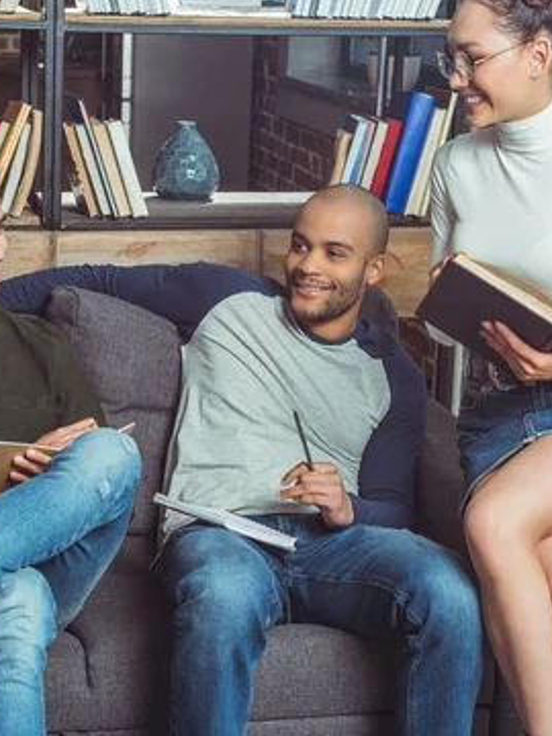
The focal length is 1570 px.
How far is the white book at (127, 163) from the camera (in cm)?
340.8
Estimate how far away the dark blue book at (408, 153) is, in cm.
350.2
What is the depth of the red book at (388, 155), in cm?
351.4
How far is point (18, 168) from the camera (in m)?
3.400
